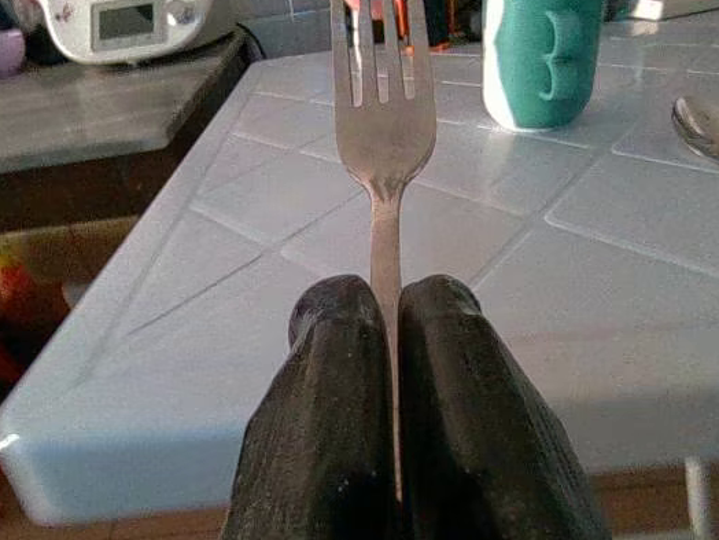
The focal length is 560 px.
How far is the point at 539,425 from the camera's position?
63 mm

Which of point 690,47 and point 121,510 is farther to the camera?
point 690,47

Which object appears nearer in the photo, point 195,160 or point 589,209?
point 589,209

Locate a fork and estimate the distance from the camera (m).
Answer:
(384,140), 0.132 m

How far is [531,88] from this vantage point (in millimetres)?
365

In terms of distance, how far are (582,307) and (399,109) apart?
0.131 metres

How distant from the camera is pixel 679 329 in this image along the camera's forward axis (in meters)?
0.207

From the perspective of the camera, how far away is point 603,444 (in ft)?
0.595

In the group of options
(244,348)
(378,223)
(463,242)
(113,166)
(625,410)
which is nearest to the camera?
(378,223)

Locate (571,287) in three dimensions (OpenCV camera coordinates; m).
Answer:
(0.089, 0.008, 0.236)

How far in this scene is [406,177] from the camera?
5.09 inches

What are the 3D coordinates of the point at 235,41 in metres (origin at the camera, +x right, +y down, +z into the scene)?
(-0.213, -0.389, 0.957)

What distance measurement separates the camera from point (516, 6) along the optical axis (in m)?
0.346

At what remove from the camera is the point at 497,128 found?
0.414 metres

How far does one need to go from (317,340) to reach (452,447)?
0.95 inches

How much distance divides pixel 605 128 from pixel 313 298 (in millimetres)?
360

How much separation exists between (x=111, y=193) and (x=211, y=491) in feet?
1.533

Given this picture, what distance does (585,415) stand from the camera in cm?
17.9
